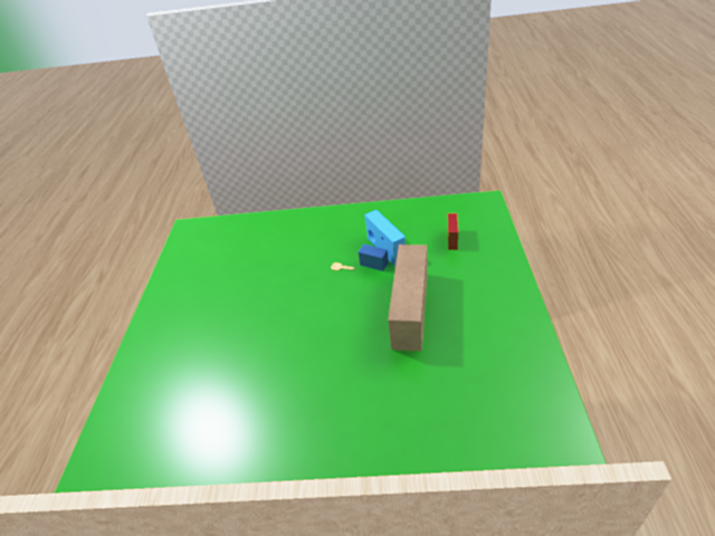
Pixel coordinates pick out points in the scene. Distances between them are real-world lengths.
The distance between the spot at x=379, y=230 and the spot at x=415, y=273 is 17 cm.
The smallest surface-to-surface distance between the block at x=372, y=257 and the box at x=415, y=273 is 4 cm.
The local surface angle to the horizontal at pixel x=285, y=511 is 90°.
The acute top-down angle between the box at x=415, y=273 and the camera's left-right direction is 81°.
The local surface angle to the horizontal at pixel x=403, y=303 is 0°.
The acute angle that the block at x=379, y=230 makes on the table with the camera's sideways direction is 61°.
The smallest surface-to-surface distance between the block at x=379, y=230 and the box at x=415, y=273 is 3 cm.
